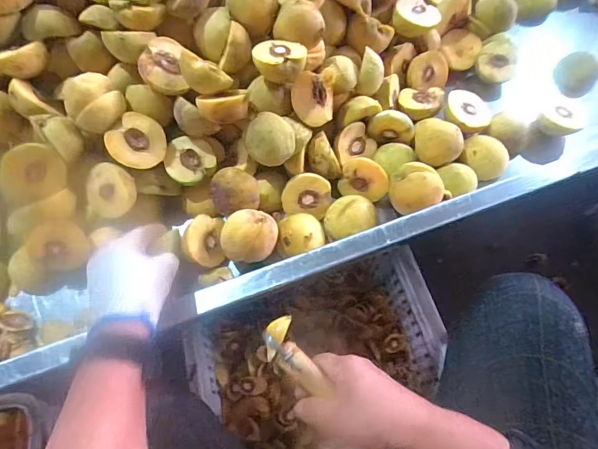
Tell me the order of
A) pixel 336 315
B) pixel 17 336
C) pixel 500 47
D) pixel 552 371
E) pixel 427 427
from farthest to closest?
pixel 336 315, pixel 500 47, pixel 17 336, pixel 552 371, pixel 427 427

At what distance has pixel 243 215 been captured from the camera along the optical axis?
1.390ft

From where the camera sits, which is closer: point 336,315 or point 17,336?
point 17,336

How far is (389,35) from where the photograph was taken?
0.519 metres

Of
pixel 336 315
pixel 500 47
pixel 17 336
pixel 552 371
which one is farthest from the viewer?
pixel 336 315

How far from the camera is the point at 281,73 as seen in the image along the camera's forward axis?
1.387 ft

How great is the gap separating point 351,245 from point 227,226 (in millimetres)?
135

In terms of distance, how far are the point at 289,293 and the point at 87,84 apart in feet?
1.546

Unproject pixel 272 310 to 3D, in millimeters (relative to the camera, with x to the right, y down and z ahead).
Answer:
(-49, 156, 707)

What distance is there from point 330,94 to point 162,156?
21.2 centimetres

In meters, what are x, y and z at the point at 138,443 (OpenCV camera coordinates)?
(-0.115, 0.157, 0.280)

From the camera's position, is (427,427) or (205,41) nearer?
(427,427)

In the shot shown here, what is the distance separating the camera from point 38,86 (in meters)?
0.474

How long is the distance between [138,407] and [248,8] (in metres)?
0.434

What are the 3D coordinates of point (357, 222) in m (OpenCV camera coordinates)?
(0.067, -0.003, 0.448)

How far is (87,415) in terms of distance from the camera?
0.264m

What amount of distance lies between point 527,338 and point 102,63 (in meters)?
0.559

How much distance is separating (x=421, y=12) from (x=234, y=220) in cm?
39.0

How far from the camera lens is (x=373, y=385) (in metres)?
0.316

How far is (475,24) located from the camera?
58.4 centimetres

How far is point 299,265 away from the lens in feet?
1.334

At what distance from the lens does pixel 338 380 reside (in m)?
0.335

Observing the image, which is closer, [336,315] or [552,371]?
[552,371]
